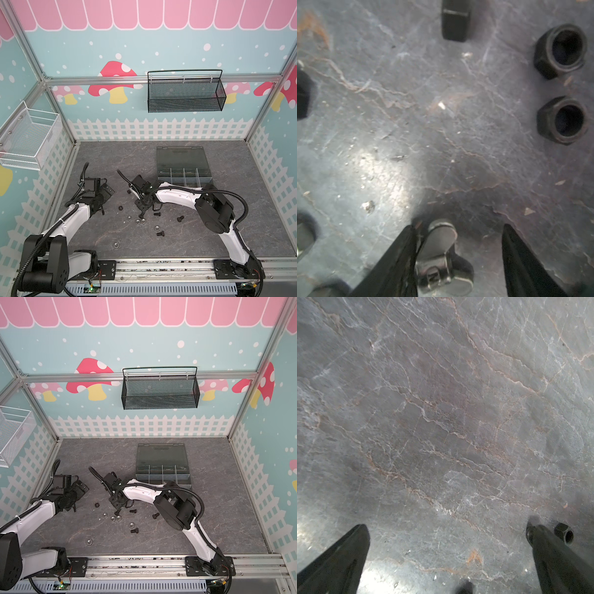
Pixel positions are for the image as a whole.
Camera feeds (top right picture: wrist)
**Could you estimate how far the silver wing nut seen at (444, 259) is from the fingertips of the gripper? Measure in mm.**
13

